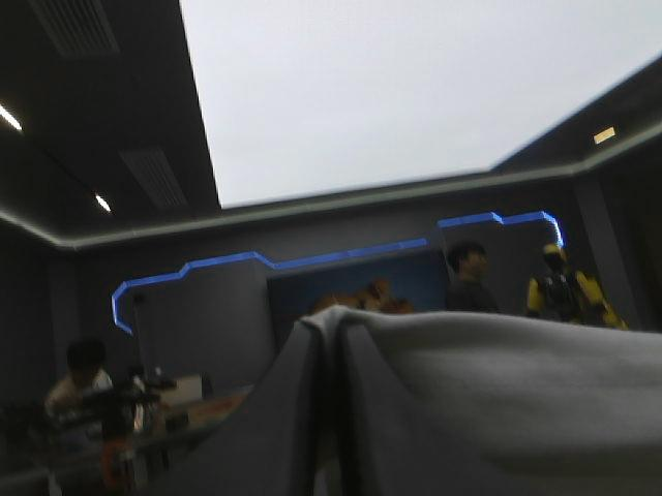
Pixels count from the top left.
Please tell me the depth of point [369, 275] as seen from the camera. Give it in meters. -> 3.157 m
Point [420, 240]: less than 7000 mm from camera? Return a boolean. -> true
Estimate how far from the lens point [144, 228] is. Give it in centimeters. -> 330.6 cm
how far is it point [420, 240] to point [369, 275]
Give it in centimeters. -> 40.3 cm
